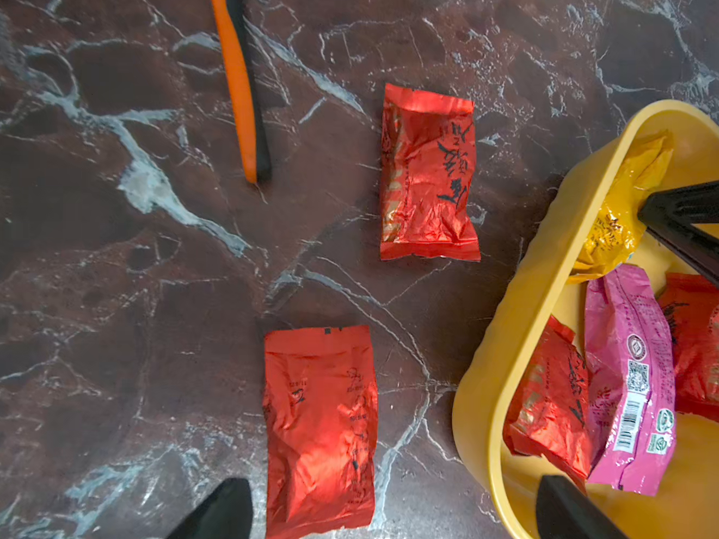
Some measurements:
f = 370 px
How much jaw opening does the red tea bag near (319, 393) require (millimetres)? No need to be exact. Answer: 52
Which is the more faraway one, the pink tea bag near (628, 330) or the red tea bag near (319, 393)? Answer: pink tea bag
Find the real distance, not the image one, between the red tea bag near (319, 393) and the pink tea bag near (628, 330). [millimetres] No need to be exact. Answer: 185
